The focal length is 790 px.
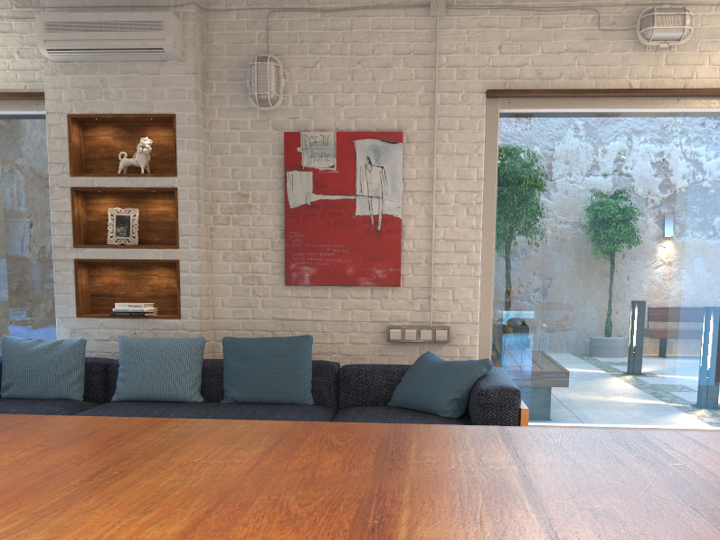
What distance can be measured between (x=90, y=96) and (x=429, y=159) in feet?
6.96

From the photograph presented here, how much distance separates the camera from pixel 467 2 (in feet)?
16.7

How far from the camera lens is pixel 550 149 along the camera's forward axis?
5134 mm

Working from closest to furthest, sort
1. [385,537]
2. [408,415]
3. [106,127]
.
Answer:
1. [385,537]
2. [408,415]
3. [106,127]

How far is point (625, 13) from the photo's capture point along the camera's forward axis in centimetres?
501

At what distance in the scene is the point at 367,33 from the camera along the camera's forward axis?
5157mm

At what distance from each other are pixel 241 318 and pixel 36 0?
2353mm

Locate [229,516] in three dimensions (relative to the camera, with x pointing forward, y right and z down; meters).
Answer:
(0.70, -0.12, 0.22)

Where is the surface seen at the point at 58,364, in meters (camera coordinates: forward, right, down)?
(4.71, -1.80, 0.57)

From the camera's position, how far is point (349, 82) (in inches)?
203

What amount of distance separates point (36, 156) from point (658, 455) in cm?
522

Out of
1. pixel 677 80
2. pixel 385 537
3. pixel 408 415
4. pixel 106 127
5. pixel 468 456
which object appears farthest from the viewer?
pixel 106 127

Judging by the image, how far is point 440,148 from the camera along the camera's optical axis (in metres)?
5.10

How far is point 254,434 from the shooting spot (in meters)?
1.10

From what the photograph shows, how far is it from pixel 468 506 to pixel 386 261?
4.36 meters

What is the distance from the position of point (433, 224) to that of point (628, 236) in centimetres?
124

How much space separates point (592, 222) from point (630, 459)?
171 inches

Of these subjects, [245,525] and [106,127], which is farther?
[106,127]

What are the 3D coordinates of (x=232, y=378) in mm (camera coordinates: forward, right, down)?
(4585, -748, 632)

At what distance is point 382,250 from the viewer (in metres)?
5.09

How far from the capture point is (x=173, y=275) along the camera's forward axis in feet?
17.2

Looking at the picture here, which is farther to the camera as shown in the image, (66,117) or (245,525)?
(66,117)
